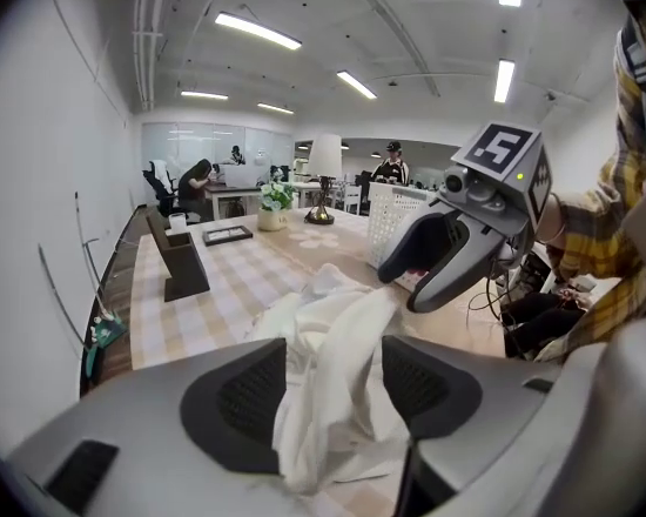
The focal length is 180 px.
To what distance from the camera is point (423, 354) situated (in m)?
0.062

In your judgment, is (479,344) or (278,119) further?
(278,119)

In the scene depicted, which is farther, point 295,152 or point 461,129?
point 295,152

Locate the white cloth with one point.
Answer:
[335,368]

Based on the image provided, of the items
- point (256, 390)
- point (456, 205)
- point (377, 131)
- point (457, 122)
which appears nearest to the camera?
point (256, 390)

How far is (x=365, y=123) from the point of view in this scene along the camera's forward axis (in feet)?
13.613

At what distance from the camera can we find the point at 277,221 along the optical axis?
2.081 feet

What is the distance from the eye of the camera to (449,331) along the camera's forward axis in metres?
0.273

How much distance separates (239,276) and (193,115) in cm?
606.2

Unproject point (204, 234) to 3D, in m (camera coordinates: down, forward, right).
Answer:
(-0.077, 0.524, -0.392)

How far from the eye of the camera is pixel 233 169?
5.856 ft

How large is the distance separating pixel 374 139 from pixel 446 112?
207.1cm

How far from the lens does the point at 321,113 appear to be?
185.72 inches

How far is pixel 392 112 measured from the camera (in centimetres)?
360.2

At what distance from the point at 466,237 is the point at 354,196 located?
2.244 meters

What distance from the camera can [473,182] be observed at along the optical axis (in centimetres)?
12.3

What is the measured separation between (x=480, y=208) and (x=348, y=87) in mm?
5991

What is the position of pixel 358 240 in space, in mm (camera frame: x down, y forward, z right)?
(-69, 655, 136)
